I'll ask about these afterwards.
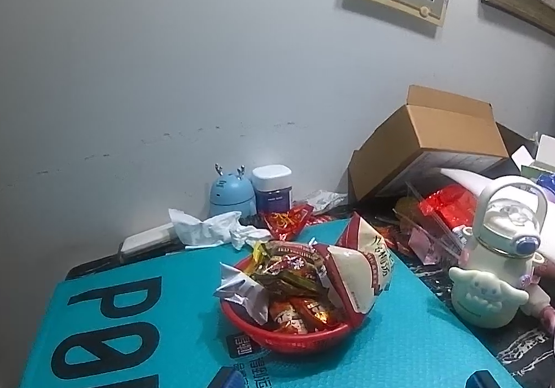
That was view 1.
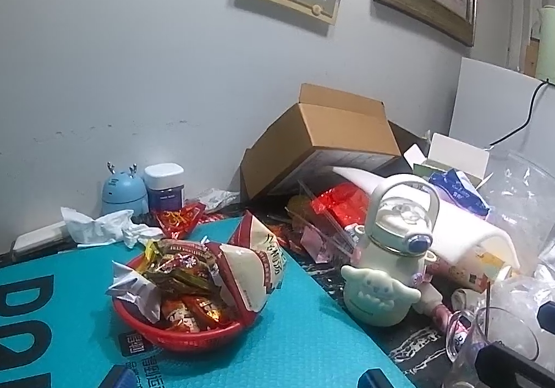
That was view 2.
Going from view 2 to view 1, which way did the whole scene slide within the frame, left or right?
right
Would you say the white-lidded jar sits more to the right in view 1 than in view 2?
yes
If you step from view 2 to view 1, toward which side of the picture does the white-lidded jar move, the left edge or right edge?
right edge
